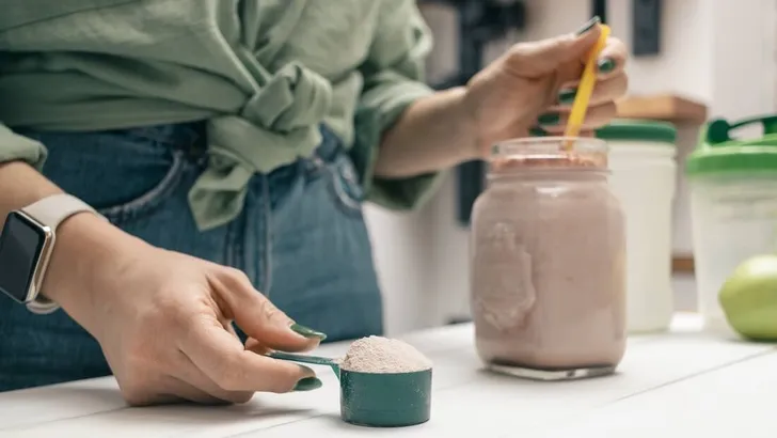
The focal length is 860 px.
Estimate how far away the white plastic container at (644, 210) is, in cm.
79.1
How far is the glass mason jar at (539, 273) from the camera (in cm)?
55.4
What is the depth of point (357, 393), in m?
0.430
